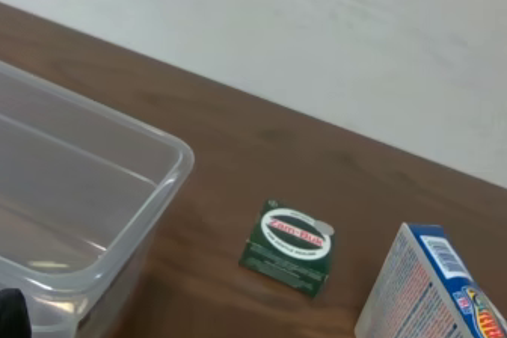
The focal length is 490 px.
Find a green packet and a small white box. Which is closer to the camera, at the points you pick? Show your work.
Green packet: pixel (285, 254), depth ~ 34.9 cm
Small white box: pixel (430, 328), depth ~ 25.5 cm
Comparison: 25.5 < 34.9
Closer: small white box
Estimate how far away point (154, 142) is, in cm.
28.3
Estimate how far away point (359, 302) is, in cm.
36.1
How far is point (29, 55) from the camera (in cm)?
50.4
